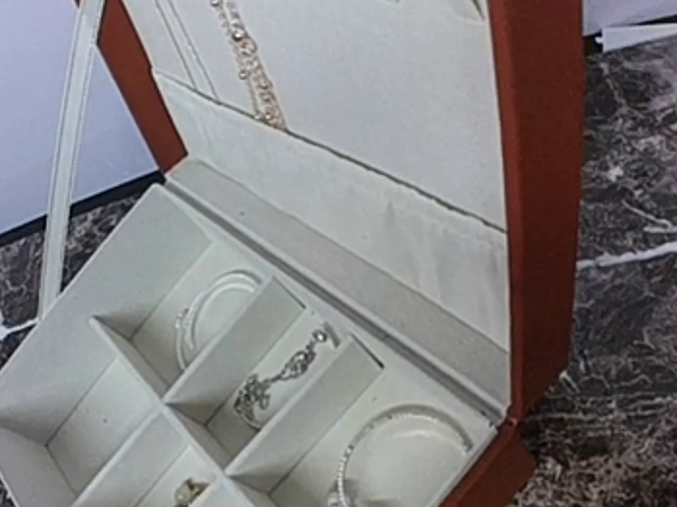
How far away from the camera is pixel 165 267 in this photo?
36.6 cm

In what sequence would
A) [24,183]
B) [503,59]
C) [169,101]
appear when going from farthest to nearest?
[24,183] > [169,101] > [503,59]

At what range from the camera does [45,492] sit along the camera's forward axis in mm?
303

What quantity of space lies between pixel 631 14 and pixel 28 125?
1.309 feet

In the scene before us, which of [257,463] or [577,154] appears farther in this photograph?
[257,463]

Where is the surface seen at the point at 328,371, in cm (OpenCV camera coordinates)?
(-0.4, 4.9, 27.1)

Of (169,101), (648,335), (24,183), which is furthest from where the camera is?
(24,183)

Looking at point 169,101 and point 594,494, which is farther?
point 169,101

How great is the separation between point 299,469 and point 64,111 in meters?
0.197

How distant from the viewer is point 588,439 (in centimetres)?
24.8

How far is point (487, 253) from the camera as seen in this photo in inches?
7.50

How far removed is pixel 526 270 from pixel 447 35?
0.193ft

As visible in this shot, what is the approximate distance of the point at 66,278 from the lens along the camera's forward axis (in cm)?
43.3

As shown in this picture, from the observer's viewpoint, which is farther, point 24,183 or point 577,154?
point 24,183

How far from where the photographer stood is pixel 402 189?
8.17 inches

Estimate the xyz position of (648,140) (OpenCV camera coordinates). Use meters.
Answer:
(0.155, -0.058, 0.306)

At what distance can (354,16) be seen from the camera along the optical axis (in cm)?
16.9

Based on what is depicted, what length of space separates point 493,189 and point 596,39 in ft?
0.814

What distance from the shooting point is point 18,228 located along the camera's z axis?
0.517m

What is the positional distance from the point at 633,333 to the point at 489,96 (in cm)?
15.9

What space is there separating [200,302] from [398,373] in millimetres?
127

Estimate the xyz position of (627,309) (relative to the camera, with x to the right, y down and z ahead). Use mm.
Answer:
(125, 22, 269)

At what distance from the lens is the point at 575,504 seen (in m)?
0.237
